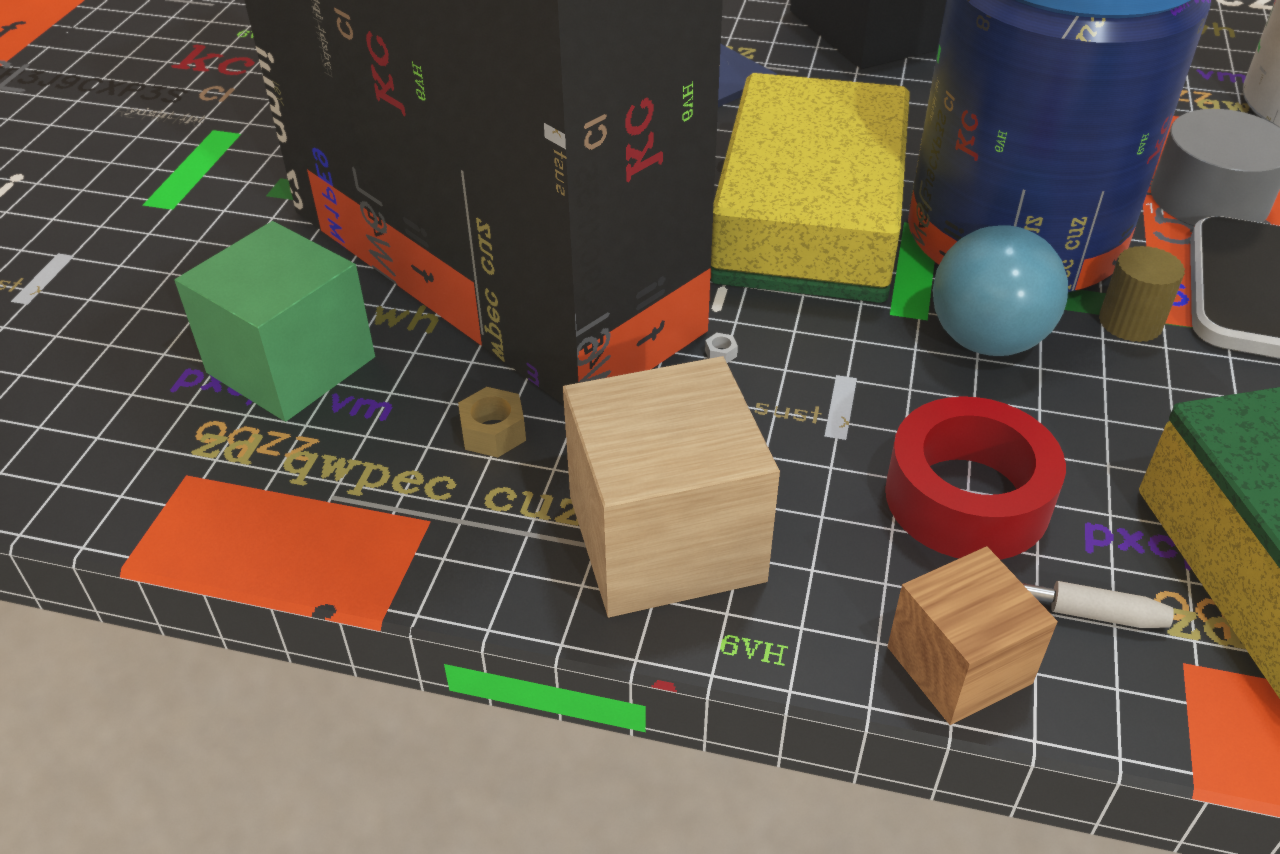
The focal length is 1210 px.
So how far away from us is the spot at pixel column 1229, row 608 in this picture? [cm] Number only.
32.6
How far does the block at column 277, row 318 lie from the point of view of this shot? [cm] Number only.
36.5
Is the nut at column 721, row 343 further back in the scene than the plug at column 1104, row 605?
Yes
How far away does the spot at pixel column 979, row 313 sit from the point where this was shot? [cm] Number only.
38.4
